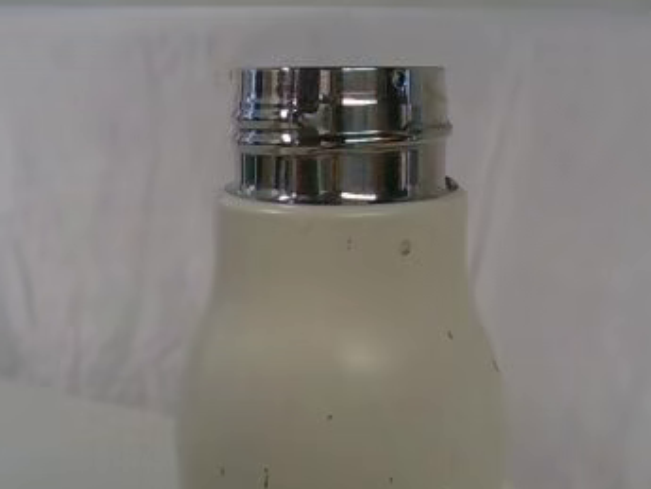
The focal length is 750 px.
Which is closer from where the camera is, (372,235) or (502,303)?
(372,235)

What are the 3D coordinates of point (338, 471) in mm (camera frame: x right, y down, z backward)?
(2, 39, -124)

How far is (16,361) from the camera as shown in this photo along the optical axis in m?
0.680

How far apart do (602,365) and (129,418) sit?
1.128 feet

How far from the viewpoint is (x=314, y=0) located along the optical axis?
0.802m

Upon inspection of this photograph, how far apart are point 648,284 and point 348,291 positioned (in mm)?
420

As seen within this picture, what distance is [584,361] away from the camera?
0.508m

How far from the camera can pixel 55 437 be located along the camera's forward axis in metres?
0.514

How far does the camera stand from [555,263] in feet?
1.661

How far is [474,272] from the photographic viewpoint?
52.5 centimetres

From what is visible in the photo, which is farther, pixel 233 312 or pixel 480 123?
pixel 480 123

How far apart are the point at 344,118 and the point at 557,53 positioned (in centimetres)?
40.9

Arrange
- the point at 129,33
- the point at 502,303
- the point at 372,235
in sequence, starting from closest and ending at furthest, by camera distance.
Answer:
the point at 372,235 → the point at 502,303 → the point at 129,33

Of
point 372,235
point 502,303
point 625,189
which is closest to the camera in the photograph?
point 372,235

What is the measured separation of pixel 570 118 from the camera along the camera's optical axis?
0.493 meters

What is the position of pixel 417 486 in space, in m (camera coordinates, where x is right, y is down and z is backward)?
(0.016, 0.042, -0.127)

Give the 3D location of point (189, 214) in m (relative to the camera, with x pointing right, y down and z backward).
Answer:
(-0.109, -0.024, -0.598)

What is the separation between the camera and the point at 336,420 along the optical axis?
4.83 inches

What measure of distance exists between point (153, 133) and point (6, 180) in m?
0.157

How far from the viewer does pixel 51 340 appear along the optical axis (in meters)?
0.663

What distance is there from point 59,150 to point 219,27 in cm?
17.8

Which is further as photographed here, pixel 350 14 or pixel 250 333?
pixel 350 14

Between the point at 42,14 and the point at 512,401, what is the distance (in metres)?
0.486
